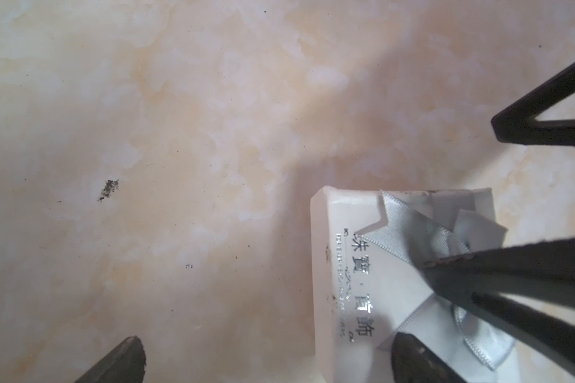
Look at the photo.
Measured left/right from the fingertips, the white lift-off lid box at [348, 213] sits 0.03 metres to the right.
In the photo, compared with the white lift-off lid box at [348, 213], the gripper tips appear lower.
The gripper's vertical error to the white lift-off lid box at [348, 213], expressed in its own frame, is 0.04 metres up.
